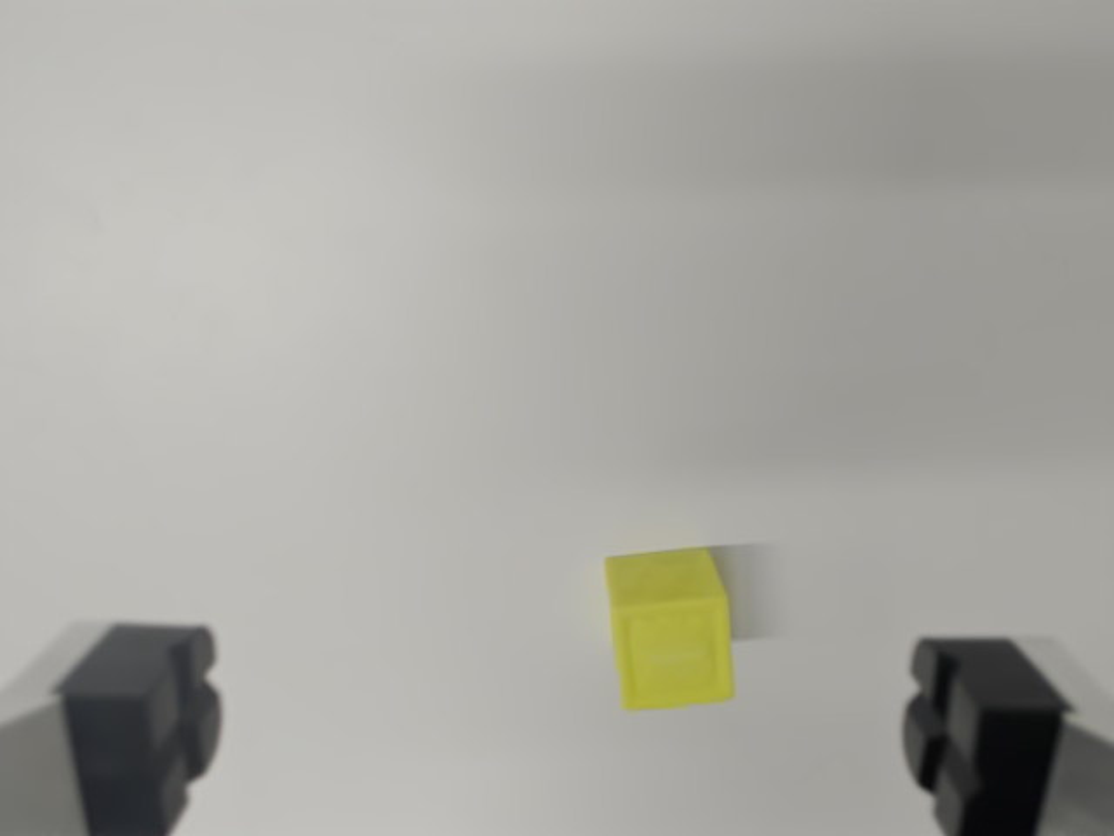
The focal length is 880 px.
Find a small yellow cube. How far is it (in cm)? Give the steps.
Position in the image: (667, 631)
Endpoints: (663, 552), (681, 706)
Apparent span = √((681 − 663)² + (706 − 552)²) = 155 px
Real span ≈ 7.4 cm
Depth = focal length × real span / apparent span = 880 × 7.4 / 155 = 42.0 cm
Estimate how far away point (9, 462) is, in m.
0.437
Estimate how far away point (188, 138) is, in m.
0.397
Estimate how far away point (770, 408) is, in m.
0.434
